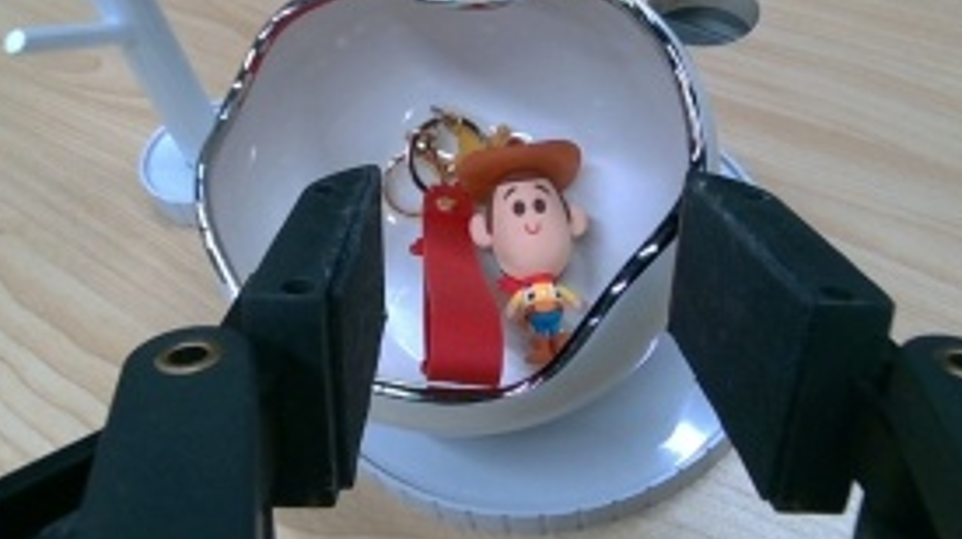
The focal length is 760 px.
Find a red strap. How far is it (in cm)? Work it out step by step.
Location: (460, 309)
Opposite edges: (426, 286), (489, 284)
Size in pixels = sqrt((489 - 426)**2 + (286 - 284)**2) = 63 px
Physical size ~ 1.6 cm
Depth = focal length * physical size / size in pixels = 760 * 1.6 / 63 = 19.3 cm
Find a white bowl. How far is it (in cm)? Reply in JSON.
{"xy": [460, 43], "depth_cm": 25.3}
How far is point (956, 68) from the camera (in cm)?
30.2
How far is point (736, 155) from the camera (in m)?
0.291
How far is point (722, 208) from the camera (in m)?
0.092
